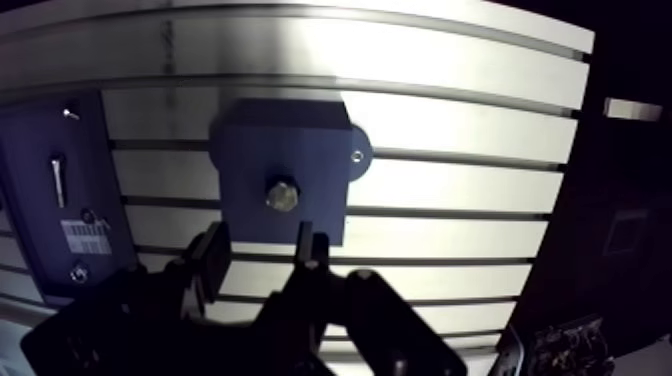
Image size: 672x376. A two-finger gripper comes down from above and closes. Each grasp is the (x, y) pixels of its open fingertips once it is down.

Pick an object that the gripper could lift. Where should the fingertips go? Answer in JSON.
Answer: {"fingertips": [[43, 175], [75, 182]]}

